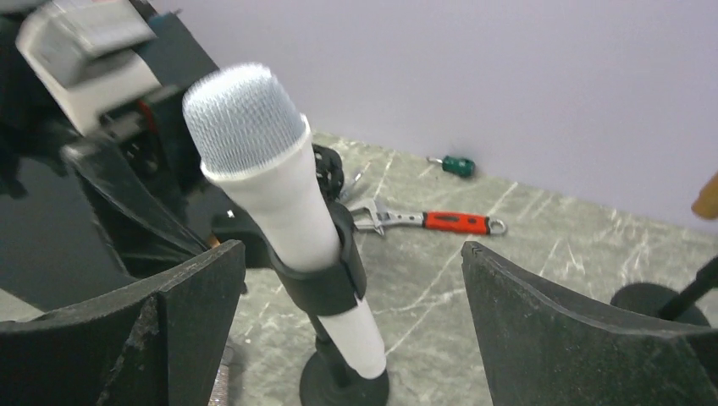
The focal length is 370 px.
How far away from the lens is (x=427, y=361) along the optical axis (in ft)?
1.535

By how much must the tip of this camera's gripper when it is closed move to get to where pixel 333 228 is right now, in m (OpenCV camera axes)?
(-0.012, -0.004, 0.047)

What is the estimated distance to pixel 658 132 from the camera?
505mm

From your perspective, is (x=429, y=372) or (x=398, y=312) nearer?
(x=429, y=372)

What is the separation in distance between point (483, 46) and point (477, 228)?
275mm

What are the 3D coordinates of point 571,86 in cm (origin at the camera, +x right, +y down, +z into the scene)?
(29.2, -16.2, 51.6)

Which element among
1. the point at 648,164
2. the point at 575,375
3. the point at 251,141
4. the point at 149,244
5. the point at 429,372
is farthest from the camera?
the point at 648,164

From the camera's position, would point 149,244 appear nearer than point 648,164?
Yes

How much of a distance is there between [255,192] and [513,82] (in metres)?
0.511

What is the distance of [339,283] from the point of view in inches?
7.97

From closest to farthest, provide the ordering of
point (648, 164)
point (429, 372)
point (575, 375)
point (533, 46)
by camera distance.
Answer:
point (575, 375) → point (429, 372) → point (533, 46) → point (648, 164)

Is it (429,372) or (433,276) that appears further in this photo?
(433,276)

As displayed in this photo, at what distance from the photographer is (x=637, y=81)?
18.65 inches

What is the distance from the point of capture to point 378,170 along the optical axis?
0.717m

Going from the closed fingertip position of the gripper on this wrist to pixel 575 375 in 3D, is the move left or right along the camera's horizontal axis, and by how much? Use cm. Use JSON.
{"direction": "right", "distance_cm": 4.5}

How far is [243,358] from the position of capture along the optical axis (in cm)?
48.9

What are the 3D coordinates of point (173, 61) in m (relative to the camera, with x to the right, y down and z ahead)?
(-0.310, -0.226, 0.587)

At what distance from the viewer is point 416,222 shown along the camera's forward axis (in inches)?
23.97

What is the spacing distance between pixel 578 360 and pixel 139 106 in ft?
0.818

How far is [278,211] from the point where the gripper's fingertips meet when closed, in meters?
0.039

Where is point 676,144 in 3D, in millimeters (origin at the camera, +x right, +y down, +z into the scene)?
(432, -79, 504)

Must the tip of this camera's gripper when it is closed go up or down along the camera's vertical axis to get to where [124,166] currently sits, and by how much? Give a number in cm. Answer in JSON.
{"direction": "up", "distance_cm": 3.8}

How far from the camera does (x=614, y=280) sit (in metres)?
0.524

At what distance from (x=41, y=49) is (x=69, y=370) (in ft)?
0.624

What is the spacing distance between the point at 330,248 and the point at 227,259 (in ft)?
0.234

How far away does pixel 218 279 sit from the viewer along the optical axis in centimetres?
12.2

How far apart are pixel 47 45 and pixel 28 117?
96 mm
